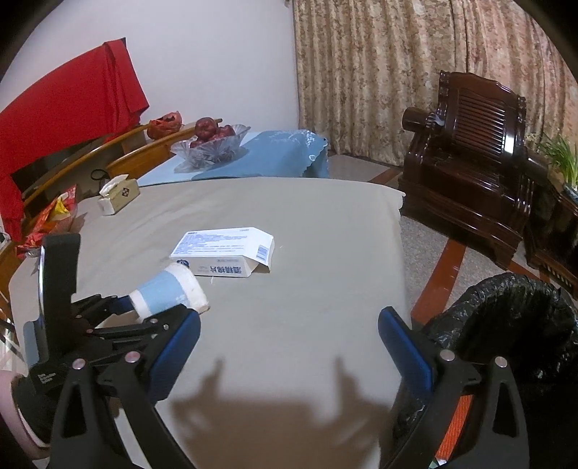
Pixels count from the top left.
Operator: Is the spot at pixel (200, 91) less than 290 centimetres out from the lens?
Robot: yes
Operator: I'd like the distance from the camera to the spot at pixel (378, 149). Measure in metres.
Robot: 1.872 metres
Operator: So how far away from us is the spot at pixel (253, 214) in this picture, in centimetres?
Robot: 36.5 centimetres
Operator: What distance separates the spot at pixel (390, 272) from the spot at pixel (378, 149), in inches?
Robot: 80.0 inches
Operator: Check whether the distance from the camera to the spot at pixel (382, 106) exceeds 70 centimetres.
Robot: yes
